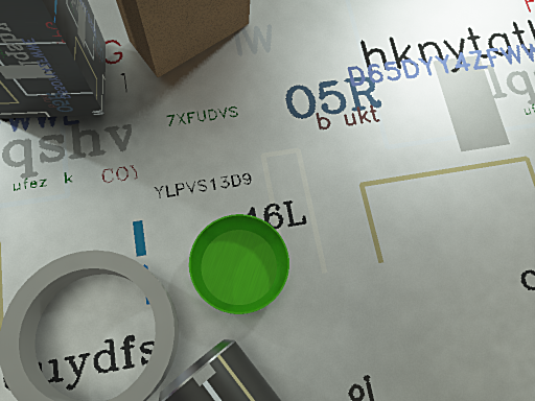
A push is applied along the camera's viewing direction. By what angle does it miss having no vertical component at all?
73°.

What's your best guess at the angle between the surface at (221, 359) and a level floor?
34°.

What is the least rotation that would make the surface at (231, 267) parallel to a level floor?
0°.

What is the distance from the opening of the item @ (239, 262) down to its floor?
15 mm.

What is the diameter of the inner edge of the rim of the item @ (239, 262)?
60 mm.

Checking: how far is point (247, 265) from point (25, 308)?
132 mm.

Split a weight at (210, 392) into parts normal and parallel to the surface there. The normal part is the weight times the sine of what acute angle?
88°.

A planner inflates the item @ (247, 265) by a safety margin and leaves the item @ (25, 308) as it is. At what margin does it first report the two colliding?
16 mm.

